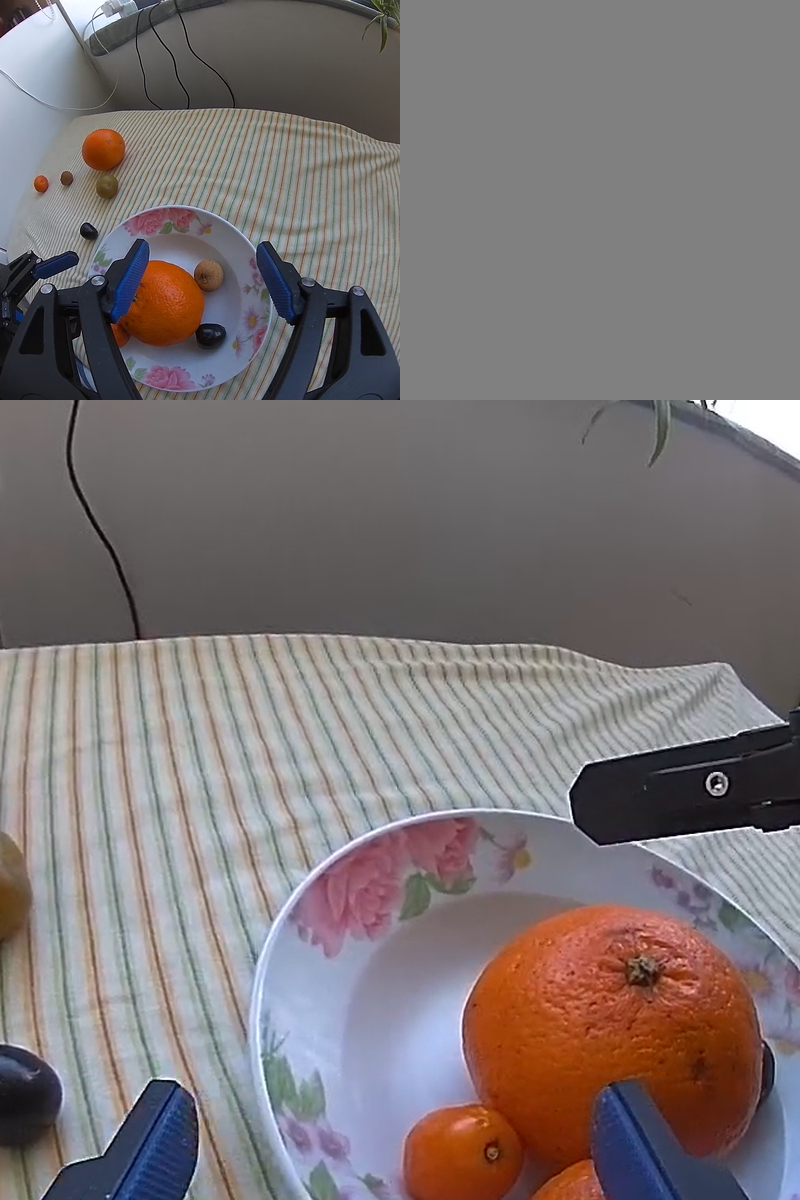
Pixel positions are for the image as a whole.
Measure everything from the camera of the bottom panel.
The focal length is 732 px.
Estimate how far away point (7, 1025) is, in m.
0.170
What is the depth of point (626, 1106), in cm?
10.1
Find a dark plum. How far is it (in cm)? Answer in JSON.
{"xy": [12, 1093], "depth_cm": 13.9}
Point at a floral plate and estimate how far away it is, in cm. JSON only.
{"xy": [362, 992], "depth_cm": 18.6}
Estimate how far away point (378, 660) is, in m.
0.358
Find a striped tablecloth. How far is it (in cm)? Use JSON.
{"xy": [292, 731], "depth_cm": 29.4}
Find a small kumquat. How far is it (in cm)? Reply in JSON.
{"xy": [460, 1155], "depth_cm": 14.2}
